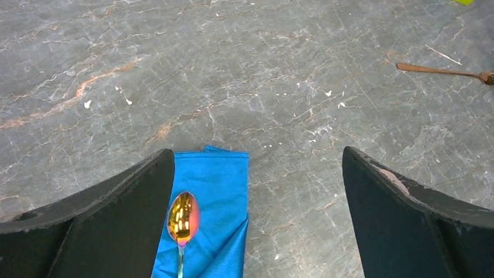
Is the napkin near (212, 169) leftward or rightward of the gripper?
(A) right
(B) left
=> B
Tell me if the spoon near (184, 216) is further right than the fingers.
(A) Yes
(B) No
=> B
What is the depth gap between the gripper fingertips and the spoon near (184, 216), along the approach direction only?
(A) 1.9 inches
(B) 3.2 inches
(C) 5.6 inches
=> A
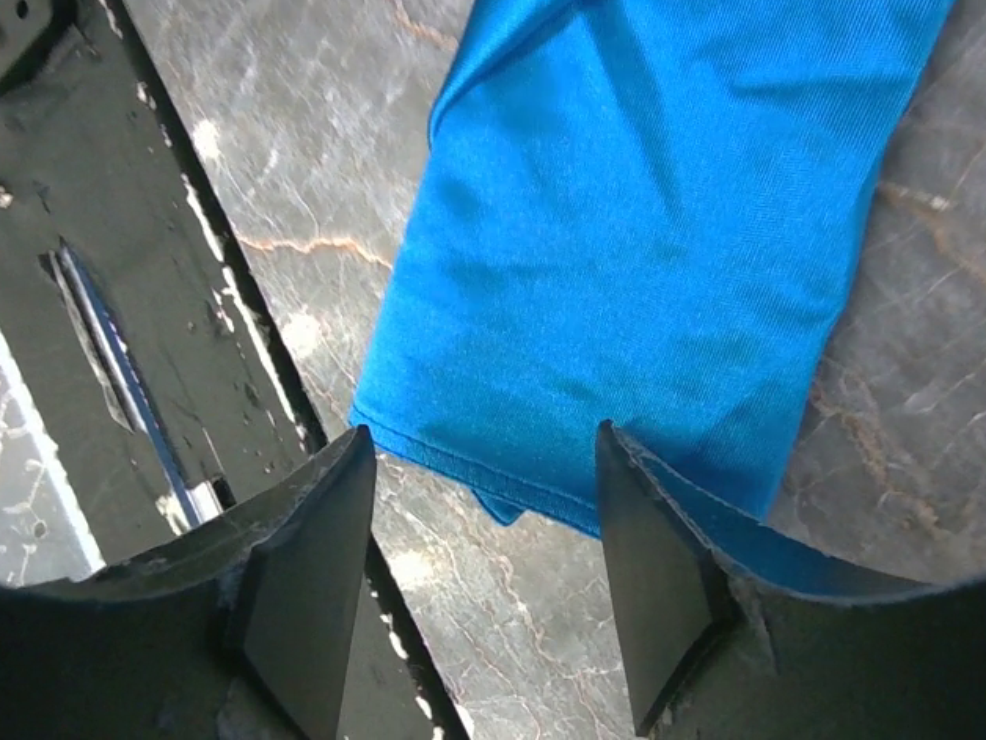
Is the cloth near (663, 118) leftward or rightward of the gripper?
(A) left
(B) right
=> B
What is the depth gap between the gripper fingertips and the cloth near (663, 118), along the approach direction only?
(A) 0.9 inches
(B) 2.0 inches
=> B
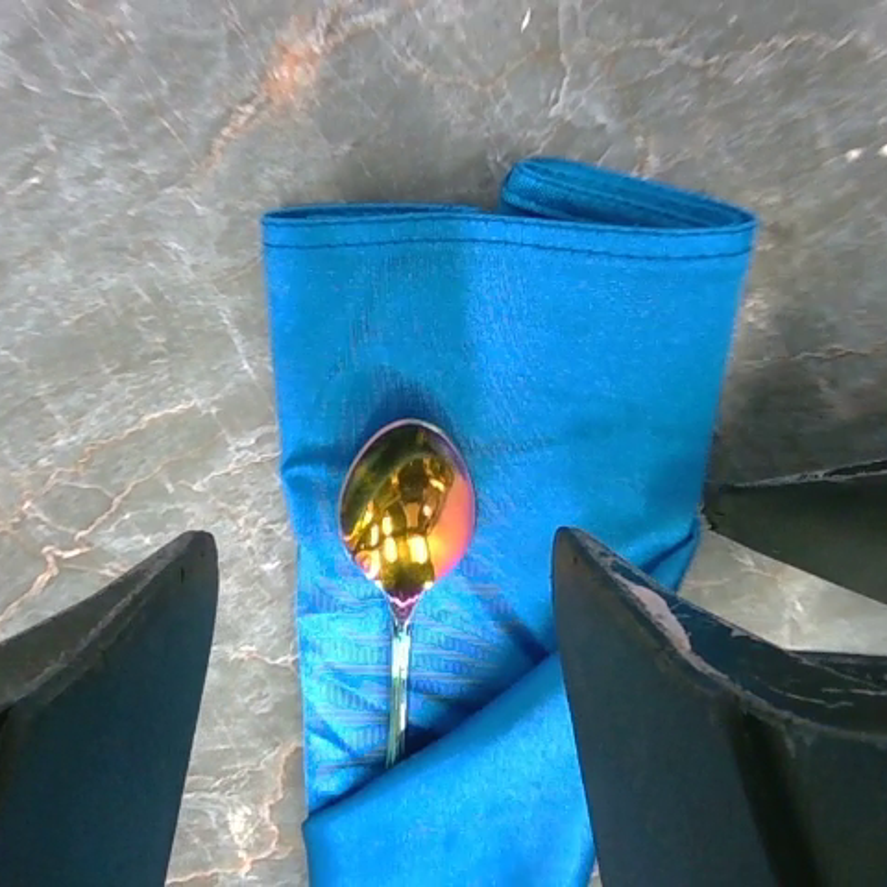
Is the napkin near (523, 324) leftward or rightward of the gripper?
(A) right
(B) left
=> A
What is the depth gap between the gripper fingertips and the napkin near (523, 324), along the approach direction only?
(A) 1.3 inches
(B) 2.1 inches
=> B
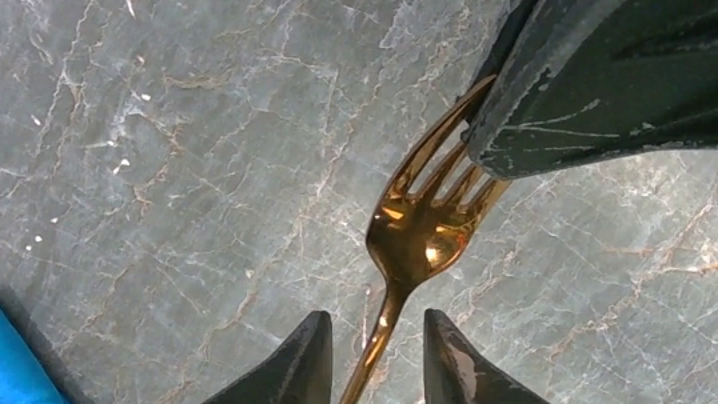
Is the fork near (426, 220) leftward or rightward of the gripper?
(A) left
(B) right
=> B
